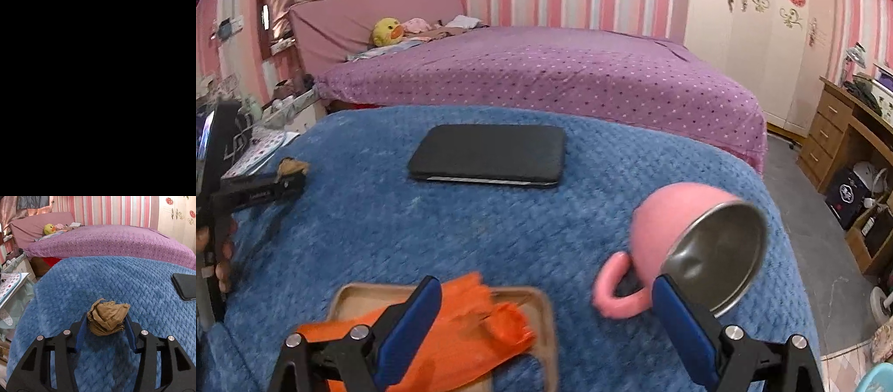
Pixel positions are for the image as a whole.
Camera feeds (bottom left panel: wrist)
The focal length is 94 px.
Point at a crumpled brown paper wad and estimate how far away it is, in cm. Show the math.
Pixel: (107, 317)
Edges: (86, 314), (123, 321)
Span in the image = sqrt((123 - 86)^2 + (321 - 314)^2) = 38 px
Real span: about 4.2 cm
Depth = focal length * real span / span in the image = 94 * 4.2 / 38 = 10.4 cm
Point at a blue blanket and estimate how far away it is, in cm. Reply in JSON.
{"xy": [135, 286], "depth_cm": 18.0}
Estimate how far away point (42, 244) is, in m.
0.764
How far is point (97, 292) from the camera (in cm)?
17.2
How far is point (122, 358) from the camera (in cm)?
9.5
